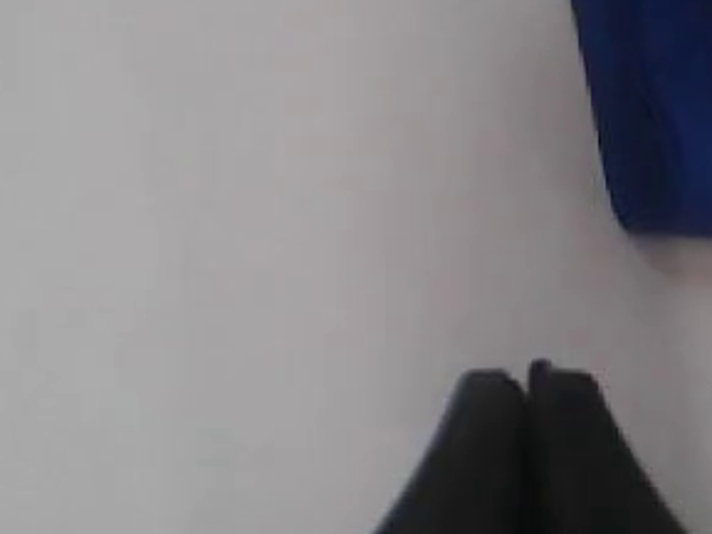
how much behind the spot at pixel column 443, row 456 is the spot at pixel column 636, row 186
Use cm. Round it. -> 23 cm
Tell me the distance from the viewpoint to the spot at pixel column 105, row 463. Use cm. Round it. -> 30 cm
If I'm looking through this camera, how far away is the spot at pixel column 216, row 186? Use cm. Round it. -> 32 cm
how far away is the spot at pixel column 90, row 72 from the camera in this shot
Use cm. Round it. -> 32 cm
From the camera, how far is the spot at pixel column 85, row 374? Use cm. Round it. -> 30 cm
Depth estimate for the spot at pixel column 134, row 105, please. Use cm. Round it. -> 32 cm
